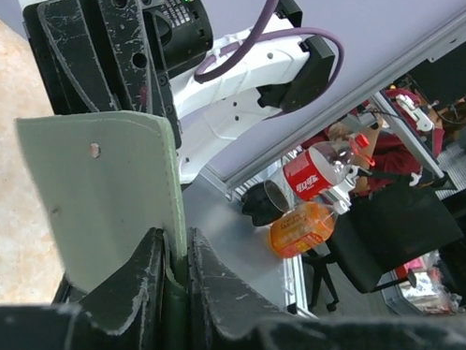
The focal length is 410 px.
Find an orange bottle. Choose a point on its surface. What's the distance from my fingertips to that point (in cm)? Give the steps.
Where the fingertips would meet: at (175, 236), depth ≈ 14.9 cm
Orange bottle: at (301, 230), depth ≈ 97.9 cm
Ahead = object depth - fingertip depth = 97.9 - 14.9 = 83.0 cm
Right of the fingertips ≈ 30.7 cm
Down from the fingertips ≈ 9.5 cm
Straight-line distance = √(ahead² + right² + down²) = √(83.0² + 30.7² + 9.5²) = 89.0 cm
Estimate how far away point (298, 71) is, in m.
0.45
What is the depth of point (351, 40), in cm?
80.1
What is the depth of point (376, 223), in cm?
268.0
